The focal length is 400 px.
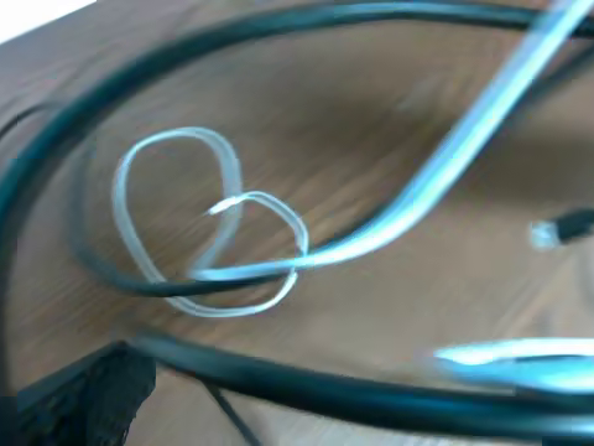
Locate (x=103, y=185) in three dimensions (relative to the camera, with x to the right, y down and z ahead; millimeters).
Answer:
(-158, -31, 347)

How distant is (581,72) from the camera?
458 mm

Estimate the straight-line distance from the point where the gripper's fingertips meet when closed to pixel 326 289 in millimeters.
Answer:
229

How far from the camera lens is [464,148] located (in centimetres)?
39.4

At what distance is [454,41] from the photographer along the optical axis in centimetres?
46.1

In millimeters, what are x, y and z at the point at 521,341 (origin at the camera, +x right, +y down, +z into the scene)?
(186, 98, 315)

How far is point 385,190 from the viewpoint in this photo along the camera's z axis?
14.42 inches

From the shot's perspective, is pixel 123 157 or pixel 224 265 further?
pixel 123 157

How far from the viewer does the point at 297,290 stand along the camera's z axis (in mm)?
321

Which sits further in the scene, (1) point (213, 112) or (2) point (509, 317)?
(1) point (213, 112)

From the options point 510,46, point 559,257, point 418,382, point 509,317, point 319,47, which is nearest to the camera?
point 418,382

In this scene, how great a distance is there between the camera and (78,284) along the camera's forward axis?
312mm

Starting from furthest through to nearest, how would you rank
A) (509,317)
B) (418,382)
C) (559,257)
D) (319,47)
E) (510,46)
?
1. (510,46)
2. (319,47)
3. (559,257)
4. (509,317)
5. (418,382)

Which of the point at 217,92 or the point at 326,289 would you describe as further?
the point at 217,92

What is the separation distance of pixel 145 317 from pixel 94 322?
0.112 feet

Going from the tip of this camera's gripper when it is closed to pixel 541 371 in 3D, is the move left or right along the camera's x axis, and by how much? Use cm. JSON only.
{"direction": "right", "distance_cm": 4.5}

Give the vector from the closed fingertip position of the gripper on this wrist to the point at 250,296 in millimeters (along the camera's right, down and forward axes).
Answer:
(-44, 23, 222)

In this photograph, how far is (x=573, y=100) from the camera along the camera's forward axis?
0.436 meters

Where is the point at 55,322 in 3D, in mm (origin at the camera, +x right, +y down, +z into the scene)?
(-169, 70, 299)

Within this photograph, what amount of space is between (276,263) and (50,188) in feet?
0.630

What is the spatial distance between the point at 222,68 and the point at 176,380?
0.293 metres

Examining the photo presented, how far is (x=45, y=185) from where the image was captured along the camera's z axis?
34.4cm

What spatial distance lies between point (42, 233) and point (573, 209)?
47.1cm

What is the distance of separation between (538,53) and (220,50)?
37.9 centimetres

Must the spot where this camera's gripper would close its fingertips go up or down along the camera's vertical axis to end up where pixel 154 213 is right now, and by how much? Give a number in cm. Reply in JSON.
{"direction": "up", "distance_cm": 4.1}

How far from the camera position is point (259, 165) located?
1.205 ft

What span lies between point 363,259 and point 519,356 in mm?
149
